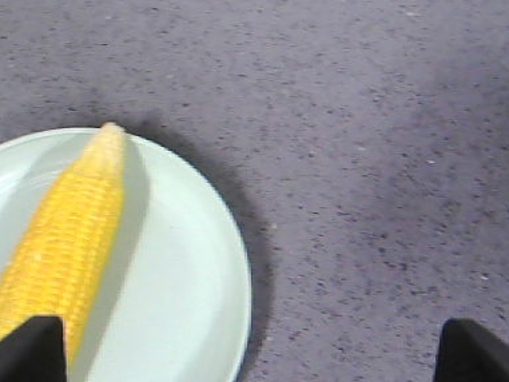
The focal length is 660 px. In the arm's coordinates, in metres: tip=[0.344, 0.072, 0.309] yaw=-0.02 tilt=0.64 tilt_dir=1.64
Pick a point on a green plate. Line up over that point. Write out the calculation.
Green plate: pixel (189, 301)
Going straight down, the gripper lands at: (276, 376)
Offset right in the picture: about -0.047 m
Offset up in the picture: about 0.038 m
Picture right, in the arm's axes = (cos(yaw), sin(yaw)) = (cos(-0.02), sin(-0.02)) = (1.000, -0.020)
Picture up, in the arm's axes = (-sin(yaw), cos(yaw)) = (0.020, 1.000)
Move = offset right * picture right + offset up * picture up = -0.047 * (1.000, -0.020) + 0.038 * (0.020, 1.000) = (-0.046, 0.039) m
Target = tip + move = (0.344, 0.072) + (-0.046, 0.039) = (0.298, 0.111) m
Length of the move = sqrt((-0.046)^2 + 0.039^2) = 0.060 m
Lined up already (within 0.02 m)? 0.060 >= 0.02, so no
